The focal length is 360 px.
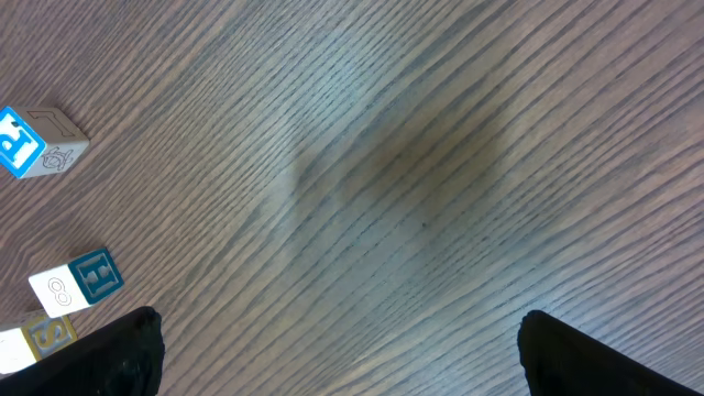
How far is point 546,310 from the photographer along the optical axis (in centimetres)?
21.7

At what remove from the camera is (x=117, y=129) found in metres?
0.224

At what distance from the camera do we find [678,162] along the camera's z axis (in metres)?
0.190

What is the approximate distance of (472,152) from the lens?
7.96 inches

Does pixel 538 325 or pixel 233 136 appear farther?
pixel 233 136

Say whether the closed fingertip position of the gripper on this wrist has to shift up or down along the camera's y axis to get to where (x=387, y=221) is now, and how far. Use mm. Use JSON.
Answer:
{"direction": "up", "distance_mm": 20}

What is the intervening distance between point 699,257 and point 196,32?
314mm

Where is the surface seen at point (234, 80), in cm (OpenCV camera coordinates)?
(-6.7, -6.8, 20.9)

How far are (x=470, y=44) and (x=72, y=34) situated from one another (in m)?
0.235

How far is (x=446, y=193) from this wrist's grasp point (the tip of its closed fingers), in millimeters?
133

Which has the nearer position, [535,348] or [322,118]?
[535,348]

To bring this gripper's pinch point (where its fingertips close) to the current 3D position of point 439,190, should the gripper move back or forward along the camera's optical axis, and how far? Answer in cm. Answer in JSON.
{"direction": "forward", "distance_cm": 11.4}

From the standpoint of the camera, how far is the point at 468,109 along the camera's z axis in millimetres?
198

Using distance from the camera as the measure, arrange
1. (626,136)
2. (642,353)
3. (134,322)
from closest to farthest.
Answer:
(134,322), (626,136), (642,353)

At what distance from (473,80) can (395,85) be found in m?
0.042

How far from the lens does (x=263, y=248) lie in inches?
9.05

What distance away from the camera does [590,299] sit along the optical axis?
21.2cm

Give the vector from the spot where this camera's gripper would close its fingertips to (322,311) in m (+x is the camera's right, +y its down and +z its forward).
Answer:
(-0.017, 0.041, 0.140)

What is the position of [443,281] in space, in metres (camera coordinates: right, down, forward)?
(0.059, 0.052, 0.220)

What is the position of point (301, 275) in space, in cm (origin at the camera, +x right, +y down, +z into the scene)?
(-3.0, 5.1, 23.1)

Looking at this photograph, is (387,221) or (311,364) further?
(311,364)

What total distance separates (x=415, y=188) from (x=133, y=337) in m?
0.161

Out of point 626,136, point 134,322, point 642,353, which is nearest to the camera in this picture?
point 134,322

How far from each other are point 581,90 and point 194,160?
226mm

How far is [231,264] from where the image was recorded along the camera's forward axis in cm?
23.5

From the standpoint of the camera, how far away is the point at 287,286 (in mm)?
234

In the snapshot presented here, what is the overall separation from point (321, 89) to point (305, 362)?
0.592 ft
